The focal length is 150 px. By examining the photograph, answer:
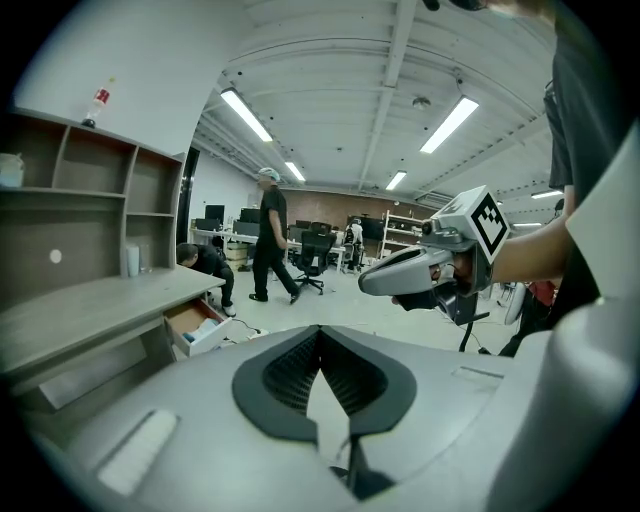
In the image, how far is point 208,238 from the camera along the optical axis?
3.549 metres

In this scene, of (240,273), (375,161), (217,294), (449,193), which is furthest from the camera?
(449,193)

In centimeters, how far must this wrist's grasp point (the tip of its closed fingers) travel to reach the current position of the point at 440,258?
12.4

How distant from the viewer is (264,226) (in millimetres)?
1617

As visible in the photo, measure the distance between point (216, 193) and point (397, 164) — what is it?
15.861 feet

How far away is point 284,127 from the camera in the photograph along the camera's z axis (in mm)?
2357

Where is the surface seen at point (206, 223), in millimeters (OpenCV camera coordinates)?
(-2529, -663, 2902)

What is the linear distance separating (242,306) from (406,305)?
193.8cm

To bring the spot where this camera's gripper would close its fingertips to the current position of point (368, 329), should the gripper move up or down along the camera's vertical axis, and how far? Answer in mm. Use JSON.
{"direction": "down", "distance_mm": 833}

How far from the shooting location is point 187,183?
272.0 cm

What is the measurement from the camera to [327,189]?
4963 mm

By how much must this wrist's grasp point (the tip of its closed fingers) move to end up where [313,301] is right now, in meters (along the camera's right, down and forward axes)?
(-0.090, 0.658, 2.032)

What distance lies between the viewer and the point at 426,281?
0.132 meters

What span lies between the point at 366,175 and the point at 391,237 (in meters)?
2.138

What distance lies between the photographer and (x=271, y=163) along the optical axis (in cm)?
401.1

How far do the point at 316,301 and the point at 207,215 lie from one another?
3.124m

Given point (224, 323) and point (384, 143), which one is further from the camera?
point (384, 143)

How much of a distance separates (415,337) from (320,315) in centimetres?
117.5

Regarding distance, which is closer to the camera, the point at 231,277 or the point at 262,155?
the point at 231,277

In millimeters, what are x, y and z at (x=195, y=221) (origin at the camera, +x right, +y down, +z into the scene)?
(-2931, -747, 2956)

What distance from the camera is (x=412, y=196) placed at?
14.955ft

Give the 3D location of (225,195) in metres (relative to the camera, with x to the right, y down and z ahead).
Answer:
(-2.786, -1.715, 3.918)

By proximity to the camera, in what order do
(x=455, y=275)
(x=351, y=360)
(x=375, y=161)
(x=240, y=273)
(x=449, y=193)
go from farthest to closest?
1. (x=449, y=193)
2. (x=375, y=161)
3. (x=240, y=273)
4. (x=455, y=275)
5. (x=351, y=360)

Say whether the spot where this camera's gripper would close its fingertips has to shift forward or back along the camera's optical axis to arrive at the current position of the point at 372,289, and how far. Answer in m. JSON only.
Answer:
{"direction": "forward", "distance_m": 0.049}

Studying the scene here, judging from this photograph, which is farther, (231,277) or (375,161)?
(375,161)

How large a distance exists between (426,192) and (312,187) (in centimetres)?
373.6

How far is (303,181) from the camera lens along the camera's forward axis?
4902 mm
